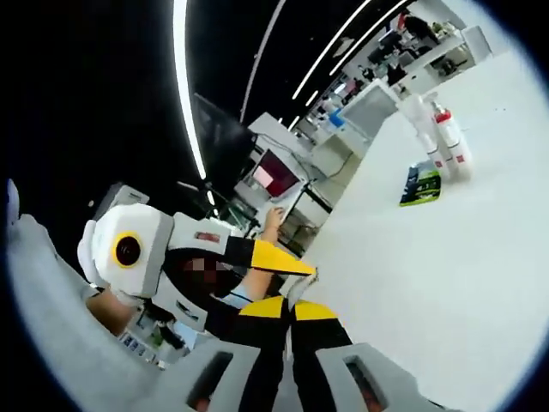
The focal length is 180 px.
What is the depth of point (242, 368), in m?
0.04
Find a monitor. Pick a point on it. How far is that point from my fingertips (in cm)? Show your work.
Where the fingertips would meet: at (301, 289), depth: about 12.8 cm
Monitor: at (273, 175), depth: about 94.4 cm
Forward = object depth - fingertip depth = 94.4 - 12.8 = 81.6 cm
Right of the fingertips: about -7.9 cm
Down from the fingertips: about -26.7 cm
Straight-line distance = sqrt(forward^2 + right^2 + down^2) = sqrt(81.6^2 + (-7.9)^2 + (-26.7)^2) = 86.2 cm
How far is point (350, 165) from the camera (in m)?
3.39
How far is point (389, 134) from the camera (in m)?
0.72
